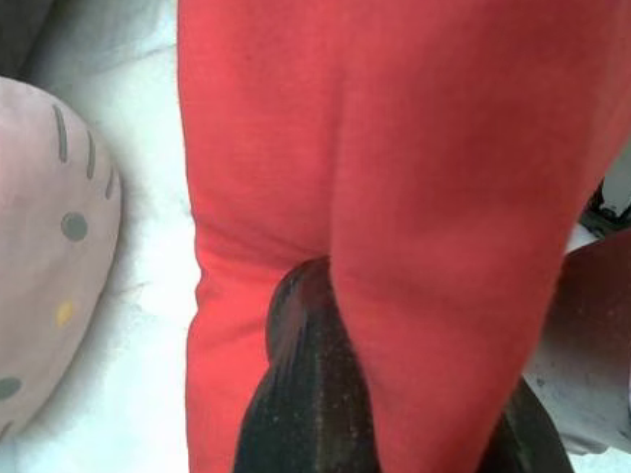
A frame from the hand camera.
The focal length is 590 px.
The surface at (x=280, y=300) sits 88 mm from the camera.
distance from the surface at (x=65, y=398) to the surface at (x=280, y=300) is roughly 735 mm
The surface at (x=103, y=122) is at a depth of 797 mm.
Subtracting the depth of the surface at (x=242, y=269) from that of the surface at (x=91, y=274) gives 557 mm.
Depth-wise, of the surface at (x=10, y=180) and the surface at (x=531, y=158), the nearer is the surface at (x=531, y=158).
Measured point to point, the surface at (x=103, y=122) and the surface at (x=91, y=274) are 236 mm apart.
